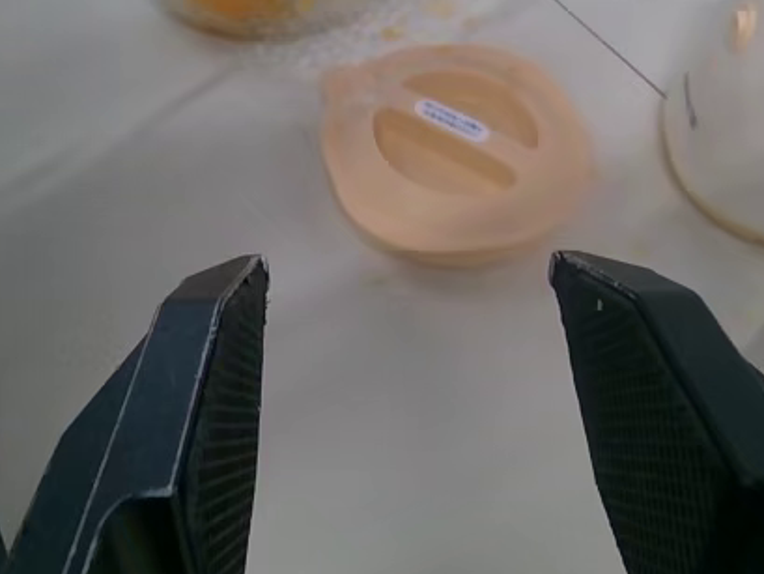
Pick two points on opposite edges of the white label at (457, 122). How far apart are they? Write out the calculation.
True span: about 3.8 cm
Edge pixels: (417, 105), (489, 137)
Apparent span = sqrt((489 - 417)^2 + (137 - 105)^2) = 79 px
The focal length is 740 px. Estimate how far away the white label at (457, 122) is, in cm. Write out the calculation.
Distance from the camera = focal length * true span / apparent span = 740 * 3.8 / 79 = 35.6 cm
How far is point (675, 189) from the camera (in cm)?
37.6
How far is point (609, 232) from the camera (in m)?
0.357
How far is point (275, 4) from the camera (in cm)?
40.5
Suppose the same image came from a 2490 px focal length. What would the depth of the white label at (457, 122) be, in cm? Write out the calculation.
Distance from the camera = focal length * true span / apparent span = 2490 * 3.8 / 79 = 119.8 cm
